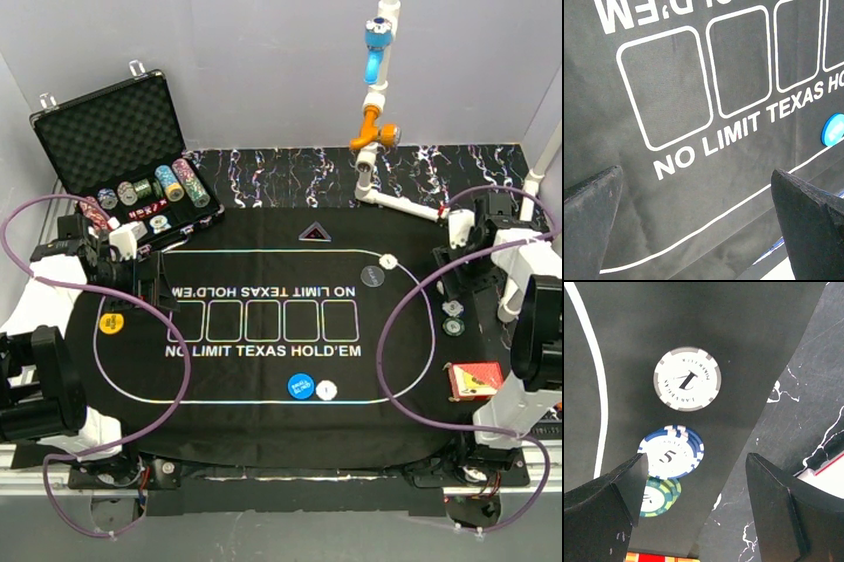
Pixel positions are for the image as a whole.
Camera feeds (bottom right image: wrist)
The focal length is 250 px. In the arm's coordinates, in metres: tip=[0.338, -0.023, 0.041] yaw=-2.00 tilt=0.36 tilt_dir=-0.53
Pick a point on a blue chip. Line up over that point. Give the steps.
Blue chip: at (672, 452)
Going straight down, the gripper lands at: (695, 437)
Offset right in the image ~ -0.015 m
Offset up in the image ~ -0.009 m
Image right, in the arm's axes = (cos(yaw), sin(yaw)) = (cos(-2.00), sin(-2.00)) = (-0.416, -0.909)
Image up, in the arm's axes = (-sin(yaw), cos(yaw)) = (0.909, -0.416)
Move = offset right * image right + offset up * image up = -0.015 * (-0.416, -0.909) + (-0.009) * (0.909, -0.416) = (-0.002, 0.017) m
Goal = tip + move = (0.338, -0.023) + (-0.002, 0.017) = (0.336, -0.006) m
Distance to move = sqrt((-0.002)**2 + 0.017**2) = 0.017 m
Lined up already (within 0.02 m)? 0.017 < 0.02, so yes
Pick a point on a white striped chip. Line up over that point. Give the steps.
White striped chip: at (687, 378)
Going straight down, the gripper lands at: (695, 437)
Offset right in the image ~ -0.004 m
Offset up in the image ~ 0.040 m
Image right, in the arm's axes = (cos(yaw), sin(yaw)) = (cos(-2.00), sin(-2.00)) = (-0.416, -0.909)
Image up, in the arm's axes = (-sin(yaw), cos(yaw)) = (0.909, -0.416)
Move = offset right * image right + offset up * image up = -0.004 * (-0.416, -0.909) + 0.040 * (0.909, -0.416) = (0.038, -0.013) m
Goal = tip + move = (0.338, -0.023) + (0.038, -0.013) = (0.376, -0.036) m
Distance to move = sqrt(0.038**2 + (-0.013)**2) = 0.040 m
Lined up already (within 0.02 m)? 0.040 >= 0.02, so no
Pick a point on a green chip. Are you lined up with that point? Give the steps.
Green chip: at (656, 498)
Going straight down, the gripper lands at: (695, 437)
Offset right in the image ~ -0.029 m
Offset up in the image ~ -0.053 m
Image right, in the arm's axes = (cos(yaw), sin(yaw)) = (cos(-2.00), sin(-2.00)) = (-0.416, -0.909)
Image up, in the arm's axes = (-sin(yaw), cos(yaw)) = (0.909, -0.416)
Move = offset right * image right + offset up * image up = -0.029 * (-0.416, -0.909) + (-0.053) * (0.909, -0.416) = (-0.036, 0.048) m
Goal = tip + move = (0.338, -0.023) + (-0.036, 0.048) = (0.302, 0.025) m
Distance to move = sqrt((-0.036)**2 + 0.048**2) = 0.060 m
Lined up (within 0.02 m)? 0.060 >= 0.02, so no
